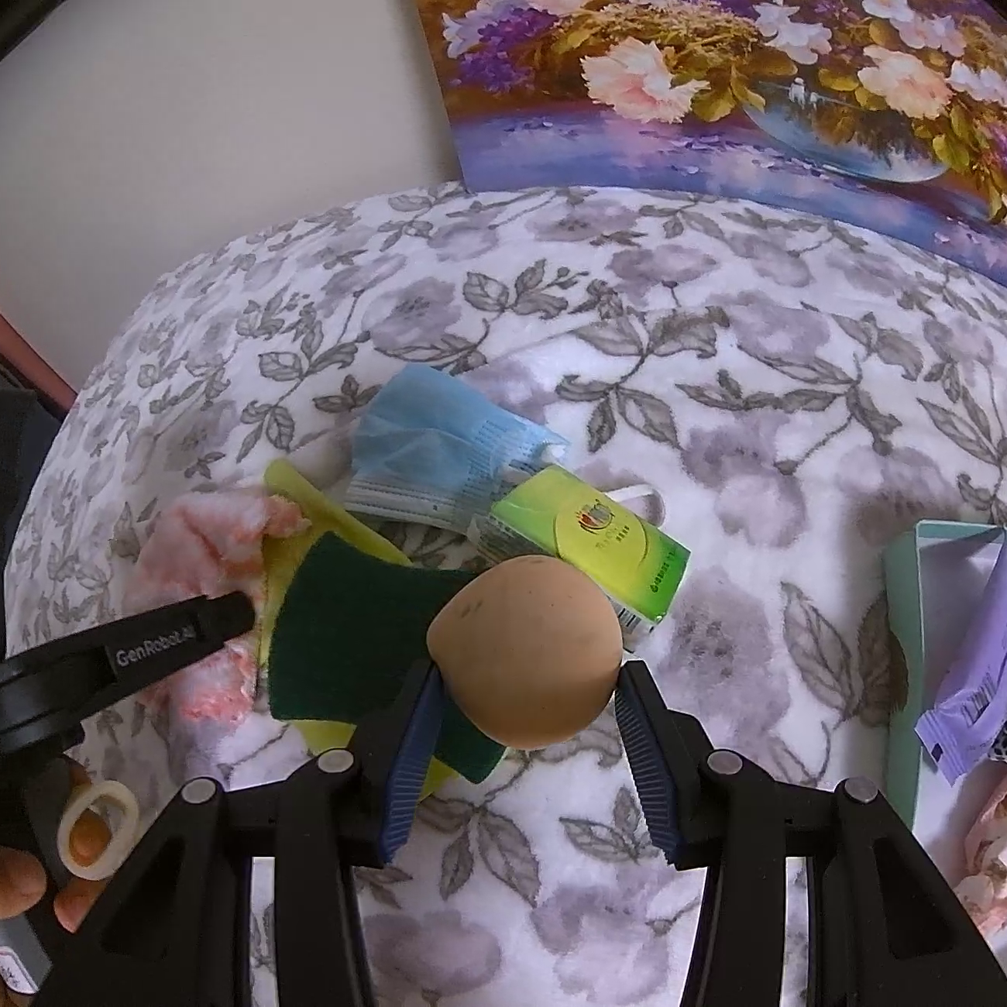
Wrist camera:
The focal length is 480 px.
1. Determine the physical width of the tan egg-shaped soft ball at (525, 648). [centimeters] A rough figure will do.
About 5 centimeters across.
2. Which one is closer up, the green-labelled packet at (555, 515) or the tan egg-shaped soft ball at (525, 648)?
The tan egg-shaped soft ball is nearer.
